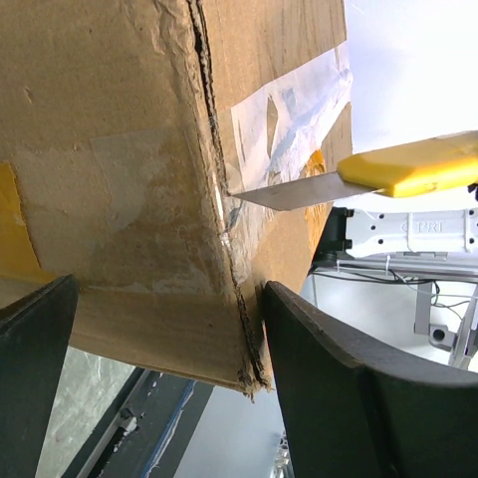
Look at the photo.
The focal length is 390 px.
depth to the knife located at (423, 164): 10 centimetres
the knife located at (423, 164) left/right of gripper: Right
